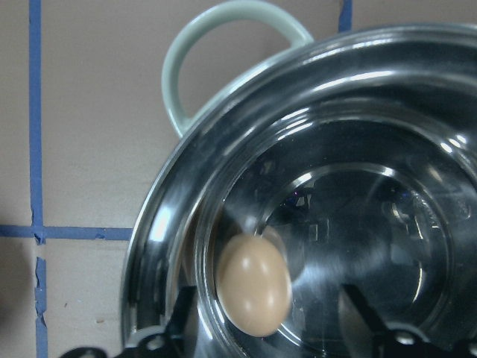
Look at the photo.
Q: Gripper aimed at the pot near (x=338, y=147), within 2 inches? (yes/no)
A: no
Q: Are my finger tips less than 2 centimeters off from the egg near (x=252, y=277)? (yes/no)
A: no
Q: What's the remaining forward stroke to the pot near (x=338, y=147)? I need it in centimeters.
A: 6.0
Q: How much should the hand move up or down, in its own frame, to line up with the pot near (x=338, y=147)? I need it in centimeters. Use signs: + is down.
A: -7.2
